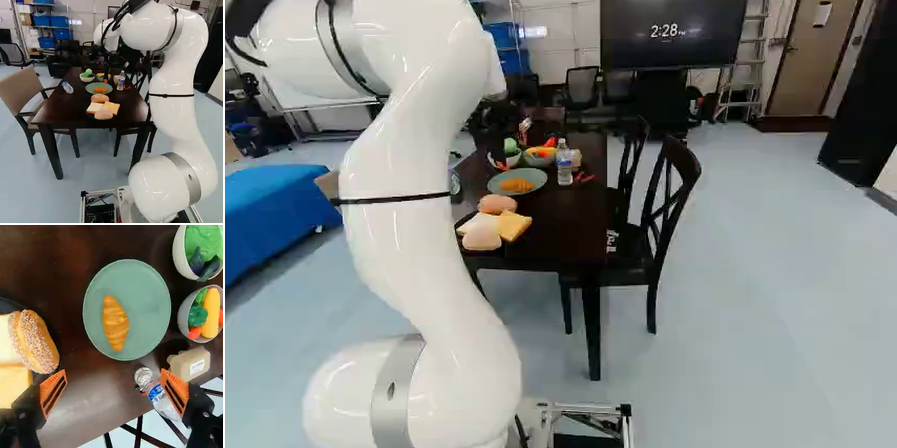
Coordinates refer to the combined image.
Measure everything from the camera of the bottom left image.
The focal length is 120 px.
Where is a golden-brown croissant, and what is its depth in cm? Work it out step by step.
Location: (115, 323)
Edges: (115, 299), (115, 350)
Size in pixels = 350 − 299 = 51 px
True size ≈ 12.7 cm
Distance = focal length × true size / size in pixels = 120 × 12.7 / 51 = 29.9 cm
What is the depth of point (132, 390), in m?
0.41
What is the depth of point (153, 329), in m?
0.36
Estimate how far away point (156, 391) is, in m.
0.29
